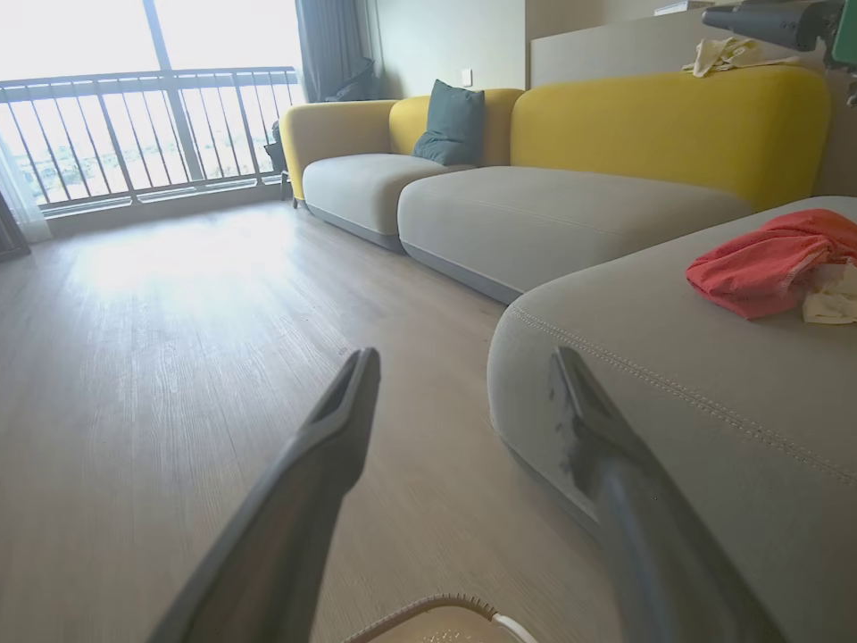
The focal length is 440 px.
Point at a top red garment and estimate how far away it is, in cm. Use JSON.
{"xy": [751, 275], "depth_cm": 48.4}
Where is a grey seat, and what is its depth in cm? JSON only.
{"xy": [846, 438], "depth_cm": 35.1}
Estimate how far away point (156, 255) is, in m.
2.048
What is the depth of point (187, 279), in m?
1.731
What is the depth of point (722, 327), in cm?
49.4
